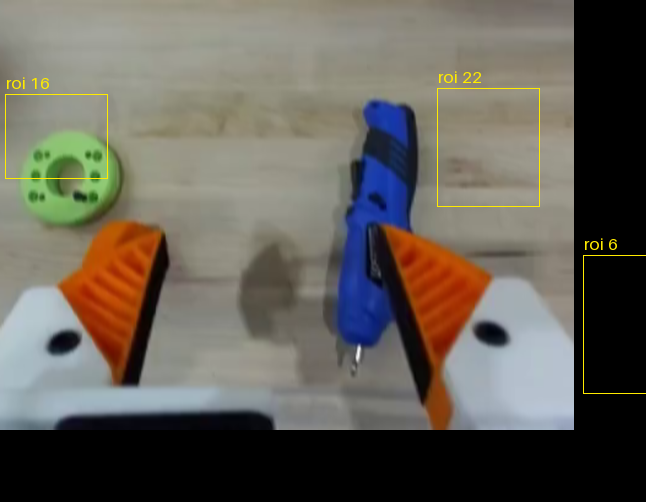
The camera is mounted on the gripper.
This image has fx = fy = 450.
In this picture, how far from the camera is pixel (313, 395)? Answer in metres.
Approximately 0.383 m.

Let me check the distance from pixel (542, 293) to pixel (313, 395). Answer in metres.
Approximately 0.211 m.

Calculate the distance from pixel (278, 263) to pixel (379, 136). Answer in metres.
Approximately 0.140 m.

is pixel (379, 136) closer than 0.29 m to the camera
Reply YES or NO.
NO.

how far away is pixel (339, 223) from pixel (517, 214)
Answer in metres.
Approximately 0.154 m.

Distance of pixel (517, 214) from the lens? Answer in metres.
Approximately 0.398 m.

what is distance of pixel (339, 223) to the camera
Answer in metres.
Approximately 0.403 m.

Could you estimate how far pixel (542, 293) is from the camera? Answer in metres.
Approximately 0.389 m.

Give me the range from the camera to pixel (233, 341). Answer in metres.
Approximately 0.392 m.

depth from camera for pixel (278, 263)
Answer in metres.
Approximately 0.400 m.

